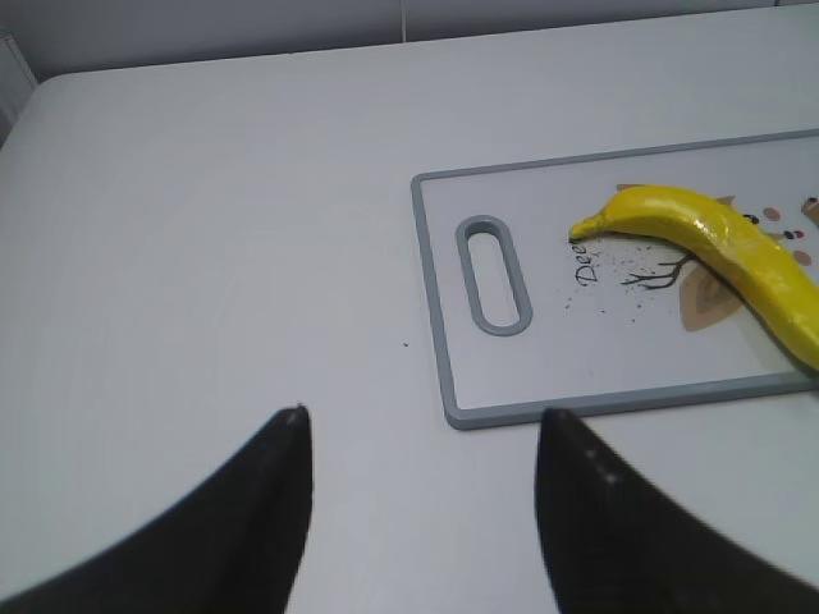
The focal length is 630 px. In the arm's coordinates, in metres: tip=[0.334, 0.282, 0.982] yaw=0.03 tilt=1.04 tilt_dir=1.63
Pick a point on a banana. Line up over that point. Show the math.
Banana: pixel (686, 218)
Where the gripper would land: below the image
Error right in the image ≈ 0.171 m
Error up in the image ≈ 0.254 m
Image right, in the arm's axes = (cos(yaw), sin(yaw)) = (cos(0.03), sin(0.03)) = (1.000, 0.030)
Image up, in the arm's axes = (-sin(yaw), cos(yaw)) = (-0.030, 1.000)
Move = error right * image right + error up * image up = 0.171 * (1.000, 0.030) + 0.254 * (-0.030, 1.000) = (0.163, 0.259) m
New position = tip + move = (0.334, 0.282) + (0.163, 0.259) = (0.497, 0.541) m
Length of the move = sqrt(0.163^2 + 0.259^2) = 0.306 m
Lined up already (within 0.02 m)? 0.306 >= 0.02, so no
